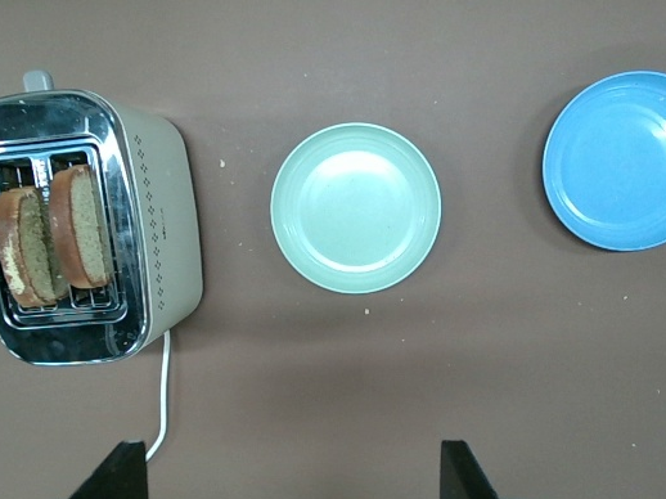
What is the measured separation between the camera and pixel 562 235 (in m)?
0.597

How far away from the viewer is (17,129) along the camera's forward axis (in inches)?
17.07

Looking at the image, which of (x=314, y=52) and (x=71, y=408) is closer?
(x=314, y=52)

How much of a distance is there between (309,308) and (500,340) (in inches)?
9.53

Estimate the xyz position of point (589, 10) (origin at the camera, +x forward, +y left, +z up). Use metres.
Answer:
(0.565, -0.288, 0.268)

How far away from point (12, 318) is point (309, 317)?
32.1 cm

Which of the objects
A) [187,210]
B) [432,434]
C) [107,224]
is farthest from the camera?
[432,434]

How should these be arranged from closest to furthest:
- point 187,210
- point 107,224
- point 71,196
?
point 71,196, point 107,224, point 187,210

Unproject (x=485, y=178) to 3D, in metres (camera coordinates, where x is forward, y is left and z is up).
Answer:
(0.595, -0.181, 0.084)

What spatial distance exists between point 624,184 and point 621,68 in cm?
13.0

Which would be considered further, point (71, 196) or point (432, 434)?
point (432, 434)

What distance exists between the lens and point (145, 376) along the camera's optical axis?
65.1 centimetres

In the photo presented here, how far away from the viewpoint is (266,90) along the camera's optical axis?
1.960 feet

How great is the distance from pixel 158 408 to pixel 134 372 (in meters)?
0.058

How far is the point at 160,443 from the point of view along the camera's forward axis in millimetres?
654

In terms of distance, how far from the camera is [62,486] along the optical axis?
0.679 m

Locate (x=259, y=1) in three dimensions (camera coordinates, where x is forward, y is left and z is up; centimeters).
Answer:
(58.5, 8.6, 28.9)

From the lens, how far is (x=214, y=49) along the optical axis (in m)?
0.594

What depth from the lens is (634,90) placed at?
562mm

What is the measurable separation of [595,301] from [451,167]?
24.0cm

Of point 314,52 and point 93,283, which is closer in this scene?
point 93,283

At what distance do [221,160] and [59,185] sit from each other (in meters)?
0.228

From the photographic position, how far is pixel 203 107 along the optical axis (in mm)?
603
